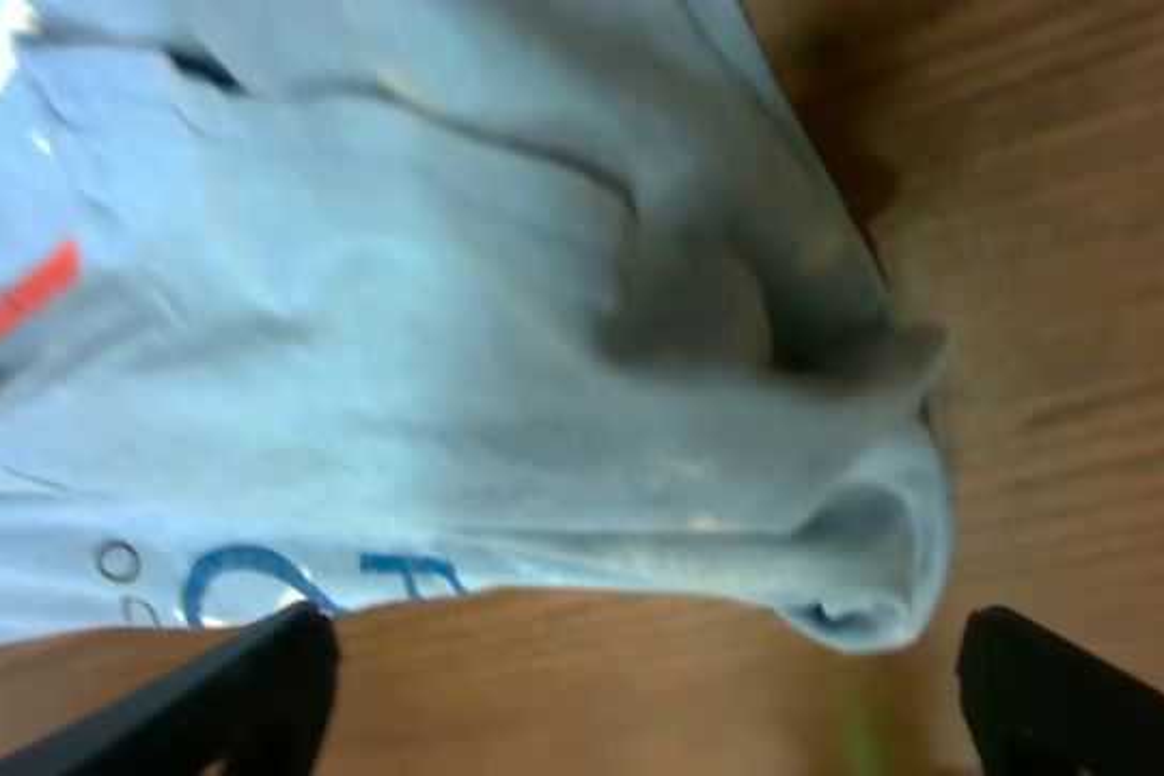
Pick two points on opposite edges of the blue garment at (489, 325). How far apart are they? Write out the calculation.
Real size: about 19.6 cm
Edges: (26, 325), (897, 325)
Size in pixels = 897 - 26 = 871 px
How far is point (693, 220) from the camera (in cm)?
12.7
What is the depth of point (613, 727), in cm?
25.5
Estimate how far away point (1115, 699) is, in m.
0.066
